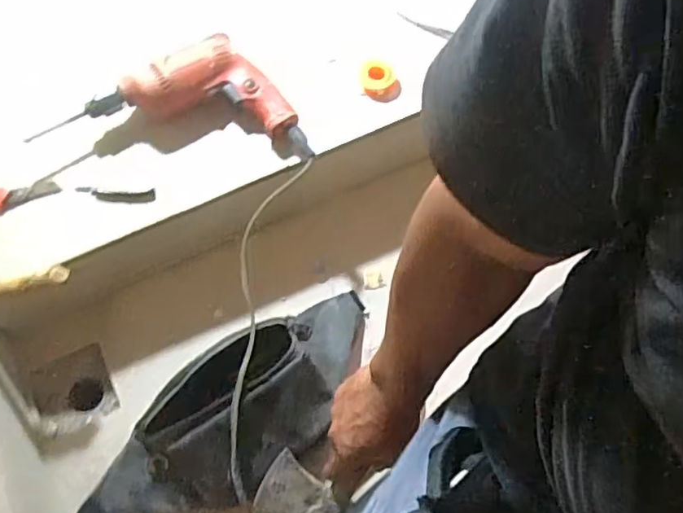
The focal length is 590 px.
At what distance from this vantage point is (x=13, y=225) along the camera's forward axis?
0.702 metres

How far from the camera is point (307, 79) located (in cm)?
108.1

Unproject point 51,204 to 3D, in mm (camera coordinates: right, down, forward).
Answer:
(-362, -64, 718)

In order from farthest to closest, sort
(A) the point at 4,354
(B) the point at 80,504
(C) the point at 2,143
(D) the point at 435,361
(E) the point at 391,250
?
(C) the point at 2,143 > (E) the point at 391,250 > (A) the point at 4,354 > (B) the point at 80,504 > (D) the point at 435,361

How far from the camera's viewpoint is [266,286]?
802 millimetres

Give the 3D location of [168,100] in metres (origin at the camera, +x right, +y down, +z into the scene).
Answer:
(-0.222, -0.199, 0.744)

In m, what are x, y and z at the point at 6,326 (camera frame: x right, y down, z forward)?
(-0.418, 0.087, 0.714)

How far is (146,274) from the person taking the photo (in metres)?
0.761

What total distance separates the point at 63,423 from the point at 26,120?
54.4 centimetres

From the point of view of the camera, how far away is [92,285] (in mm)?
735

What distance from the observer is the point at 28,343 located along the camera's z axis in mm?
730

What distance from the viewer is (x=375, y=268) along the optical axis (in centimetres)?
81.9

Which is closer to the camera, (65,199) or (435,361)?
(435,361)

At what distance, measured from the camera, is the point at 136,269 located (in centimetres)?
75.1

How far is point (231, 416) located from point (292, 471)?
0.301 feet

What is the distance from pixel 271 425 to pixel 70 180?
39.9cm

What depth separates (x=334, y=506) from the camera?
64.8cm

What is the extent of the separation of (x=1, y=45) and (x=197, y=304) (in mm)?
570

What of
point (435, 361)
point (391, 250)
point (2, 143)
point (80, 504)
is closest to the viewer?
point (435, 361)

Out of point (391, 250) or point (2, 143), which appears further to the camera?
point (2, 143)

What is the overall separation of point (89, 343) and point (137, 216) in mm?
188

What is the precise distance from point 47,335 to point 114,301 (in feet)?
0.302

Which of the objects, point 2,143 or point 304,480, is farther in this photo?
point 2,143
